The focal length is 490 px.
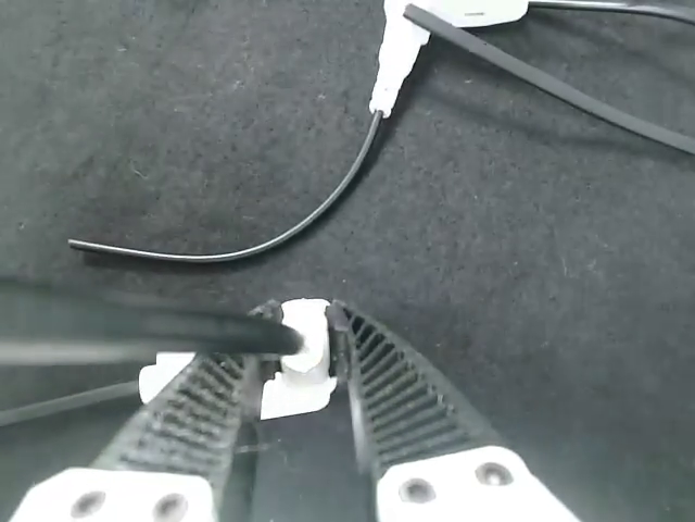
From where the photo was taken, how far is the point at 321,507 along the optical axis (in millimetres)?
150

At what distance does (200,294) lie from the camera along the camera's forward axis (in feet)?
0.547

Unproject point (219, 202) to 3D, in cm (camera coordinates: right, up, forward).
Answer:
(-4.3, 1.8, 17.4)

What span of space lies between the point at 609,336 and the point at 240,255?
0.124m

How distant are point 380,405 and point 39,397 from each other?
0.126 meters

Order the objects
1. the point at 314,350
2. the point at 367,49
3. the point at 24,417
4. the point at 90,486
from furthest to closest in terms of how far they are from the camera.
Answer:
1. the point at 367,49
2. the point at 24,417
3. the point at 314,350
4. the point at 90,486

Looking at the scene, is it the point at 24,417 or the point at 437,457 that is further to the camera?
the point at 24,417

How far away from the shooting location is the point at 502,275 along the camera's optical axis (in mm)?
165

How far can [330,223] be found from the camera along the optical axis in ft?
0.560

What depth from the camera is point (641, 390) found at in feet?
0.507

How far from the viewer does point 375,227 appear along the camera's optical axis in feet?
0.558

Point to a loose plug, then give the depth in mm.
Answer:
(306,340), 118 mm

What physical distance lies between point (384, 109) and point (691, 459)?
147 mm

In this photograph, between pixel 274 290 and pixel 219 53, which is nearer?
pixel 274 290

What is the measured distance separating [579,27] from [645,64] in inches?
1.08

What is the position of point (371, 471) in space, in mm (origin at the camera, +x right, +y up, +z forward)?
(5, -36, 81)

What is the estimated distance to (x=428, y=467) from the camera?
79mm

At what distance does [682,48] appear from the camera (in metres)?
0.182
